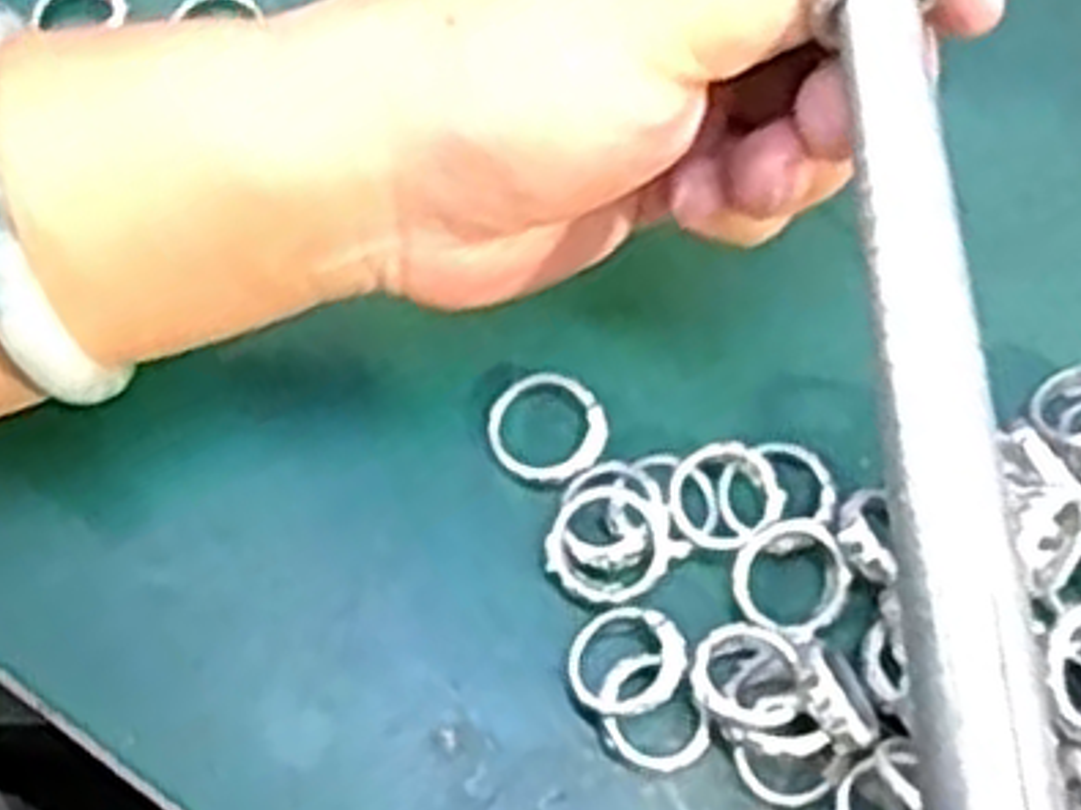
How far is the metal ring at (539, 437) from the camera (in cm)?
33.3
